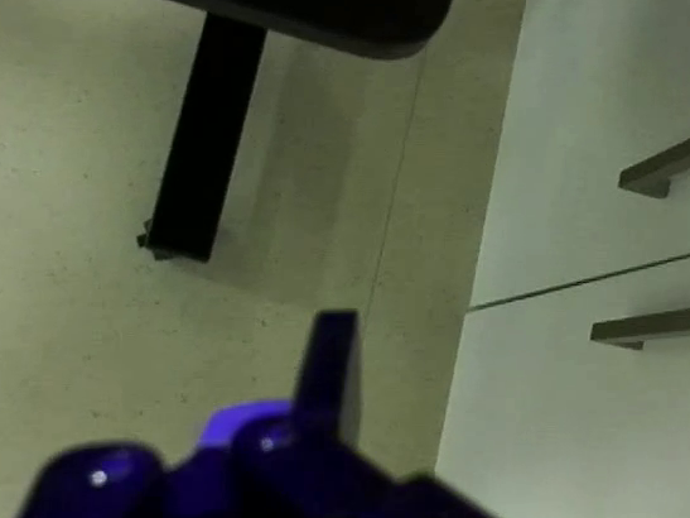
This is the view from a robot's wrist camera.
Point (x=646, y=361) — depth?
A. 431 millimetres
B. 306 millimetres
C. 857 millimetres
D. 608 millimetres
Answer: D. 608 millimetres
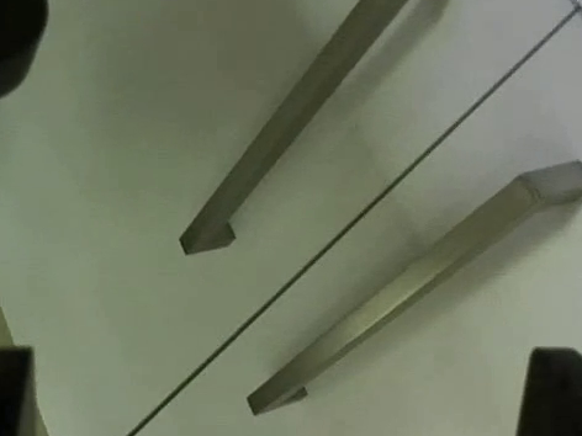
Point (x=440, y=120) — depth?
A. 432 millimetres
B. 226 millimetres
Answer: A. 432 millimetres
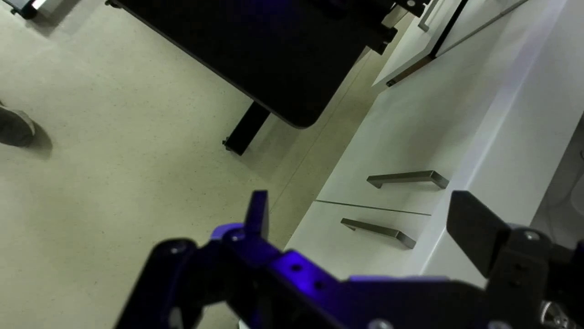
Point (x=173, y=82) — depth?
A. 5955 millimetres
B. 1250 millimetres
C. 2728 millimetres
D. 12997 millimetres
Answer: B. 1250 millimetres
